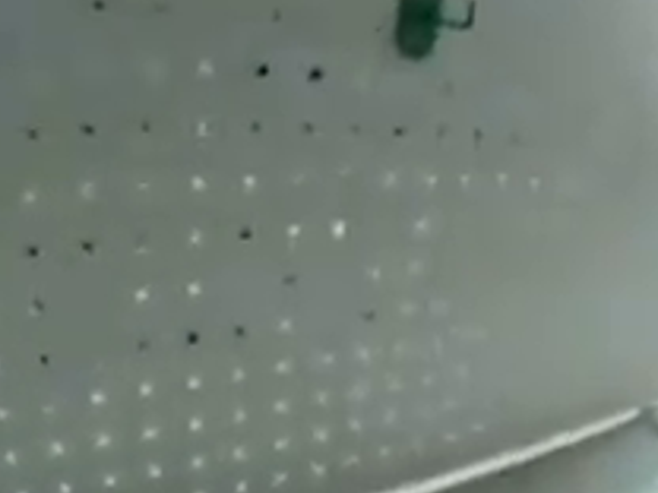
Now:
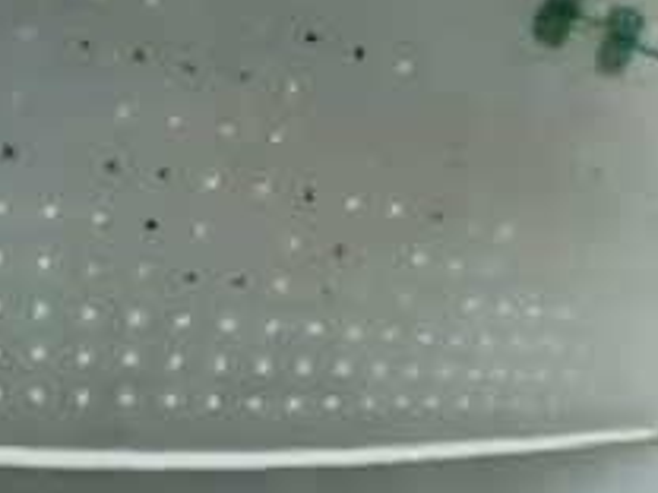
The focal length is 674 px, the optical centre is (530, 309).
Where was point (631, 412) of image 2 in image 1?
[606, 398]
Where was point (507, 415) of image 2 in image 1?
[472, 438]
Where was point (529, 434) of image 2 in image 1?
[501, 449]
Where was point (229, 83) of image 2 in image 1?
[80, 199]
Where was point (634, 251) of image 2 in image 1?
[568, 245]
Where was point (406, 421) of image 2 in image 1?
[366, 472]
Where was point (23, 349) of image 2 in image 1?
out of view
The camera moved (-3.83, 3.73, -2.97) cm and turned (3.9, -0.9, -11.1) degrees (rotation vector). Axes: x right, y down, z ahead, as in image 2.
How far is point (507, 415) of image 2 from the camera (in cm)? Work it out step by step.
In image 1: (472, 438)
Lens distortion: small
Corrected for the turn = (472, 438) rotated by (-3.9, 0.9, 11.1) degrees = (453, 473)
Disparity in y = 473 - 415 = 58 px
Pixels from centre = 473 - 309 = 164 px
Depth = (focal length * move down - pixels from centre * move ahead) / disparity = (674 * 3.73 - 164 * (-2.97)) / 58 = (2514.02 - (-487.08)) / 58 = 3001.1 / 58 = 51.7 cm
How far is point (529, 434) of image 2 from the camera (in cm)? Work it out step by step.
In image 1: (501, 449)
Lens distortion: small
Corrected for the turn = (501, 449) rotated by (-3.9, 0.9, 11.1) degrees = (480, 490)
Disparity in y = 490 - 434 = 56 px
Pixels from centre = 490 - 309 = 181 px
Depth = (focal length * move down - pixels from centre * move ahead) / disparity = (674 * 3.73 - 181 * (-2.97)) / 56 = (2514.02 - (-537.57)) / 56 = 3051.59 / 56 = 54.5 cm
